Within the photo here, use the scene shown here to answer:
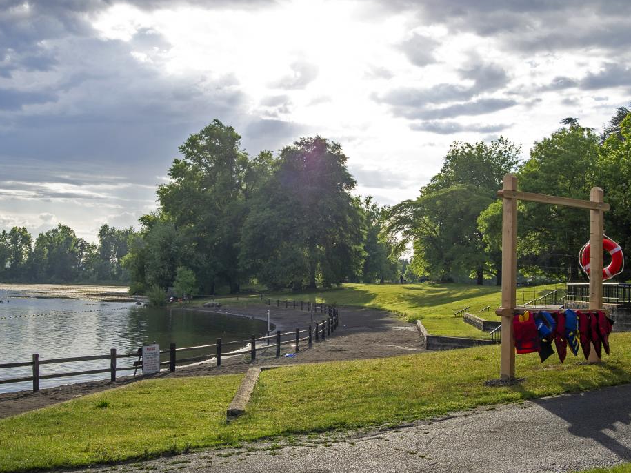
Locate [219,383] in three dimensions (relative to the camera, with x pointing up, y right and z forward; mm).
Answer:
(-4467, -2926, 17610)

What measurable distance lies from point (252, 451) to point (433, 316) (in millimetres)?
32993

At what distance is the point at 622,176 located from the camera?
42.4 meters

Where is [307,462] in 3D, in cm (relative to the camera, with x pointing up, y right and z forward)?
(-347, -13, 894)

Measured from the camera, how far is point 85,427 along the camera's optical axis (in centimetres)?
1244

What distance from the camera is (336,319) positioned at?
3956 cm

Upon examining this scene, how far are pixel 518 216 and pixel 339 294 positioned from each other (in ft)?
89.2

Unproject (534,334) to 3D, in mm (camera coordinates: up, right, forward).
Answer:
(-2126, 4730, 12836)

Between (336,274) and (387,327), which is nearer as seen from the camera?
(387,327)

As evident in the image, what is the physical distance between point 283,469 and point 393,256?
71427 mm

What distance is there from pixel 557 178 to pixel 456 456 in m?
42.9

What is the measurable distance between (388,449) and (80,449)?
5541 mm

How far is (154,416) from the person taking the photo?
13.1 metres

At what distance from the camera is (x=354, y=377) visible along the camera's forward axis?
1503 centimetres

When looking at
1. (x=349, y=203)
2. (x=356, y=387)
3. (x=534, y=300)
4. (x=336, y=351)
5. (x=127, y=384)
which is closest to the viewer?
(x=356, y=387)

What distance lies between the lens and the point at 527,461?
8385mm

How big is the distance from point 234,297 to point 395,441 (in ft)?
221

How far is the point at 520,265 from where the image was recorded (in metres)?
49.3

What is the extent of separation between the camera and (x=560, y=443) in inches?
357

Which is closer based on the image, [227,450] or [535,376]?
[227,450]

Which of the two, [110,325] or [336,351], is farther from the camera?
[110,325]

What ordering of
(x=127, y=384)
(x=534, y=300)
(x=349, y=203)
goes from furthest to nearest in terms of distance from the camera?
(x=349, y=203) > (x=534, y=300) > (x=127, y=384)

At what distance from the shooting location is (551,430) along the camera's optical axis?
9.73 metres
